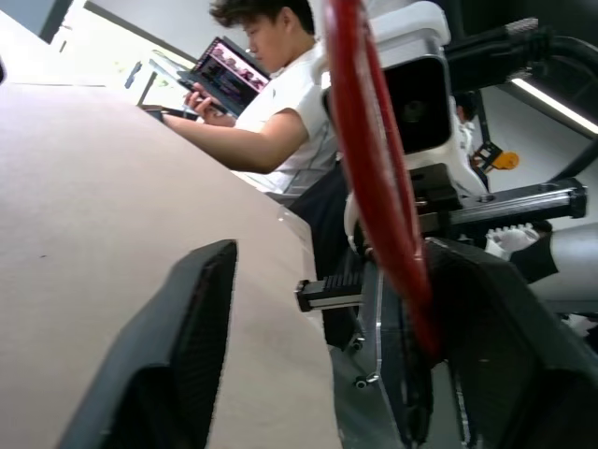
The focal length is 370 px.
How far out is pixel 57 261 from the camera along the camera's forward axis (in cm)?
20.7

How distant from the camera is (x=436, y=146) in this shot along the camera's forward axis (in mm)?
148

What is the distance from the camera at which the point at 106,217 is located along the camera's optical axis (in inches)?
10.68

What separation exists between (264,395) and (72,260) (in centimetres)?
14.0

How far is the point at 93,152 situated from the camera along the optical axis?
0.341 metres

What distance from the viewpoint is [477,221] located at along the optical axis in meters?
0.135

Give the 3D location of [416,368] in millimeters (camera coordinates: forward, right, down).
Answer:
(80, 25, 31)

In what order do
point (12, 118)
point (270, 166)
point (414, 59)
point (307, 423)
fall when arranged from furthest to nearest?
point (270, 166) > point (12, 118) > point (307, 423) > point (414, 59)

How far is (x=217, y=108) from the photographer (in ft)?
3.080

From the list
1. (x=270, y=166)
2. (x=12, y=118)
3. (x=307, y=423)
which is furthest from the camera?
(x=270, y=166)

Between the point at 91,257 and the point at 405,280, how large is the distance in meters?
0.215

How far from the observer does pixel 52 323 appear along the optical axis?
17.4 centimetres

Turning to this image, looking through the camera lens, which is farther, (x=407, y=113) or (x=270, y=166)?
(x=270, y=166)

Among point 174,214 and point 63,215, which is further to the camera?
point 174,214

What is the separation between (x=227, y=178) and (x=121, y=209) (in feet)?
0.941

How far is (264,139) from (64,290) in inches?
26.63

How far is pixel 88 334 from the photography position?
182mm

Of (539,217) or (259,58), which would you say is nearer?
(539,217)

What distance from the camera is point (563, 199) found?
0.450 ft

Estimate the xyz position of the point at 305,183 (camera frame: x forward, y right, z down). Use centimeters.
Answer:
(92.1, 1.3, -10.3)

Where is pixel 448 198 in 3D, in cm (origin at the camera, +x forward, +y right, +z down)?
(13.4, 5.4, -1.0)

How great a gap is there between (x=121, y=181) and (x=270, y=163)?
52.6cm

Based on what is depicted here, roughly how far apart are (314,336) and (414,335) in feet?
0.801
